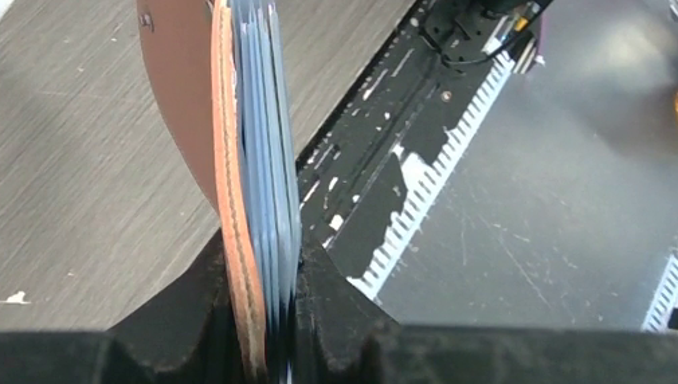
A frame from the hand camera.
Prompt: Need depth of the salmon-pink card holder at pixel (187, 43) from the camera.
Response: 12.3 cm from the camera.

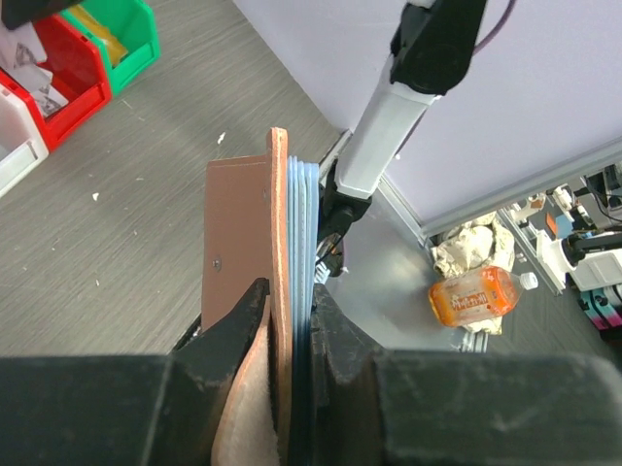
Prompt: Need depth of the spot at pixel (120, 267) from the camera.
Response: 47.8 cm from the camera.

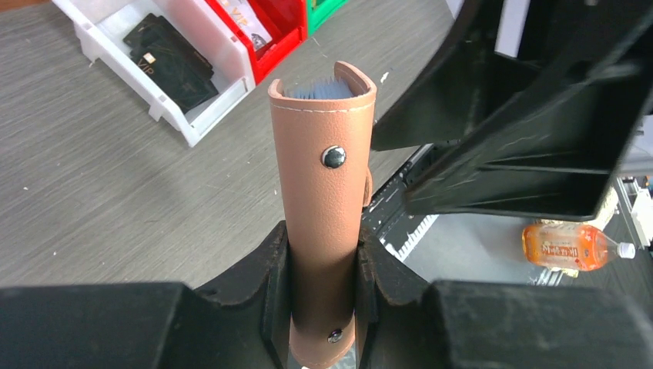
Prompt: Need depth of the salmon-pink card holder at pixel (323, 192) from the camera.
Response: 9.7 cm from the camera.

